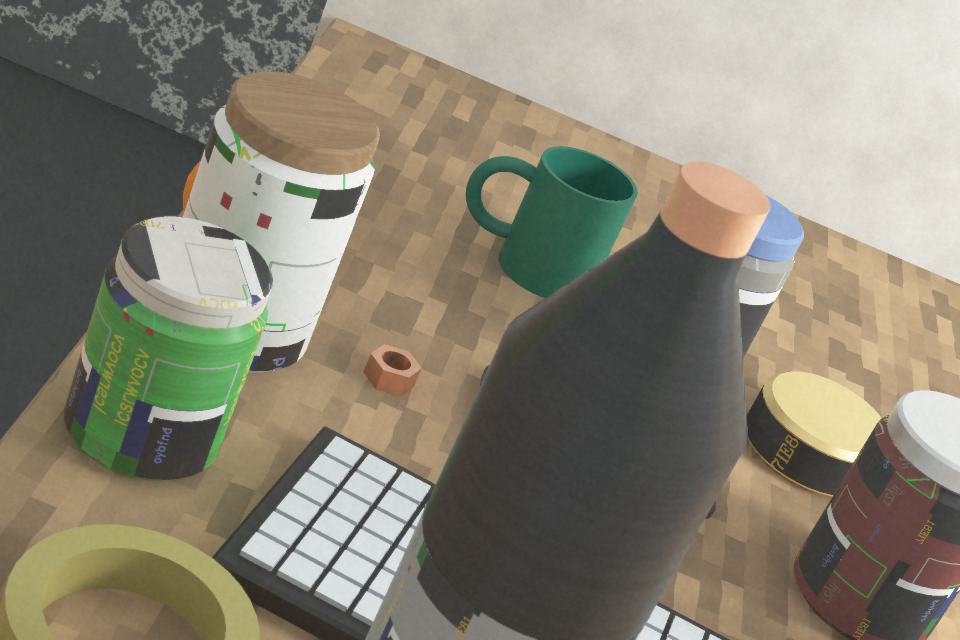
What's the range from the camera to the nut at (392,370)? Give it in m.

approx. 0.934 m

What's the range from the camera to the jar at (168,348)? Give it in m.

approx. 0.759 m

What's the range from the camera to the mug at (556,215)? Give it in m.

approx. 1.064 m

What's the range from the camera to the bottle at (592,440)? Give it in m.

approx. 0.530 m

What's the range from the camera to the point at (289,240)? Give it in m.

approx. 0.856 m

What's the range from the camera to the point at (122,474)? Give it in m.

approx. 0.803 m

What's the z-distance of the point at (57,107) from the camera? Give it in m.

approx. 2.731 m

